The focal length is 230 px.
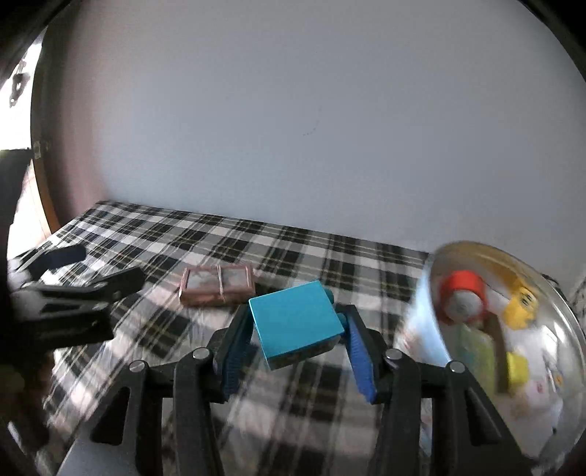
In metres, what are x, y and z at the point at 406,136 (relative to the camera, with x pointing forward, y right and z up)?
(0.221, 0.133, 0.138)

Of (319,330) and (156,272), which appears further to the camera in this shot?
(156,272)

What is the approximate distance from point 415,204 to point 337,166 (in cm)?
11.6

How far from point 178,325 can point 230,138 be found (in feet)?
0.789

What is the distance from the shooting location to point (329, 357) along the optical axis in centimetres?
15.9

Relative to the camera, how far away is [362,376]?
0.073 m

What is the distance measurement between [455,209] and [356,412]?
27.9 cm

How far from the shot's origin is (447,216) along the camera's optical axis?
0.857 feet

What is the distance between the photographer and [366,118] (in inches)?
8.78

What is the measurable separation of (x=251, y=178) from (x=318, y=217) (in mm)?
108

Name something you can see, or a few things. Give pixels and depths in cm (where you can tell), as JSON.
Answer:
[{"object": "red tape roll", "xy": [463, 293], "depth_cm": 15.6}, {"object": "turquoise box", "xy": [295, 321], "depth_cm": 8.8}, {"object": "yellow toy", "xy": [520, 306]}, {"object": "round metal tin", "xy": [564, 311]}, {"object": "band", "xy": [220, 283]}]

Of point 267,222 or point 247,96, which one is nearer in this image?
point 247,96

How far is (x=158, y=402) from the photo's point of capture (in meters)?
0.056

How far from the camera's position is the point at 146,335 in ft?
0.500

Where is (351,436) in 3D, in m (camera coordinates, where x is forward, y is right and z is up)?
(0.106, 0.036, -0.120)

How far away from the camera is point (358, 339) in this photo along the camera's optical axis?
0.083 metres

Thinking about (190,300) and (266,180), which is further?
(266,180)

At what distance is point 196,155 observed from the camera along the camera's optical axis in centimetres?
29.4
